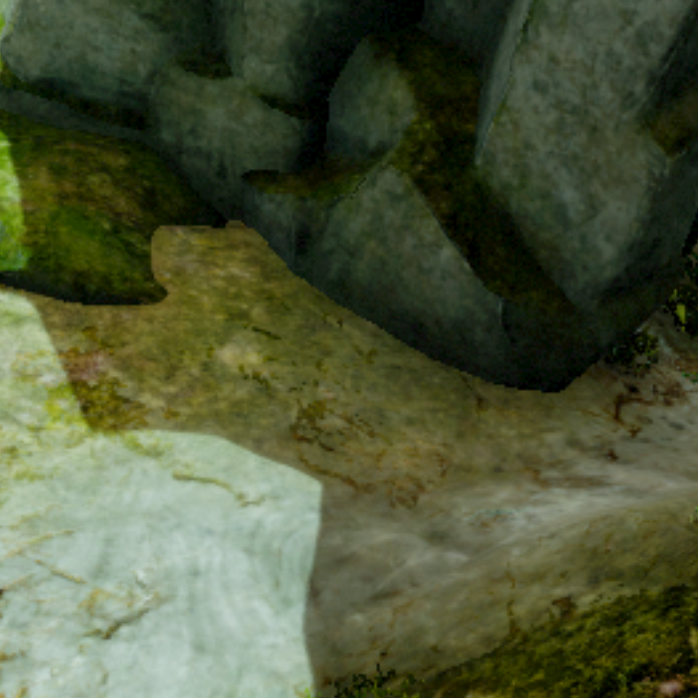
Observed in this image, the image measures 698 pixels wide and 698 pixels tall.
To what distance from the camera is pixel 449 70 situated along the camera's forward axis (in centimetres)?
1130

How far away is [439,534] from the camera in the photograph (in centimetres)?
774

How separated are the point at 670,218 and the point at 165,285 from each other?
5832 mm

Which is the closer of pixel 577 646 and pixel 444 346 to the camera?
pixel 577 646

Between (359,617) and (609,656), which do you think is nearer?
(609,656)

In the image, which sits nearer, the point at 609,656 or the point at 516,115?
the point at 609,656

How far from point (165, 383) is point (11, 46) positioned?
542 cm

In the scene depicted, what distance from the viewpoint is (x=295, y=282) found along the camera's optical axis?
36.5 ft

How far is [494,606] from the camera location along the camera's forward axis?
644 cm

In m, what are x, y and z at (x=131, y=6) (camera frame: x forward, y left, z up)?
(11.97, 2.44, 4.00)

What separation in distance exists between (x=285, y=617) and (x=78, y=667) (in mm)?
1578

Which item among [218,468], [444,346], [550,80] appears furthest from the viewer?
[444,346]

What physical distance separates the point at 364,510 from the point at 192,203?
211 inches

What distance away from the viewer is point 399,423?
372 inches

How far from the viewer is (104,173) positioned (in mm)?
11556

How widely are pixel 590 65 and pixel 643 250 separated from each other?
6.78 ft

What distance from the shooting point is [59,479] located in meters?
7.96

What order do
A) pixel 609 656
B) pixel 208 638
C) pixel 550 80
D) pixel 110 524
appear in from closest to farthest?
pixel 609 656, pixel 208 638, pixel 110 524, pixel 550 80

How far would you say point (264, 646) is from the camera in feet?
22.8

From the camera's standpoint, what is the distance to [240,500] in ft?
26.7

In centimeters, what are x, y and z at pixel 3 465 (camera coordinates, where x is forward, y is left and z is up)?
(797, 285, -108)

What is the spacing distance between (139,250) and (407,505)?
4573 mm

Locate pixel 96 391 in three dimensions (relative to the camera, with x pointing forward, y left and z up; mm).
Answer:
(8899, 2319, -491)
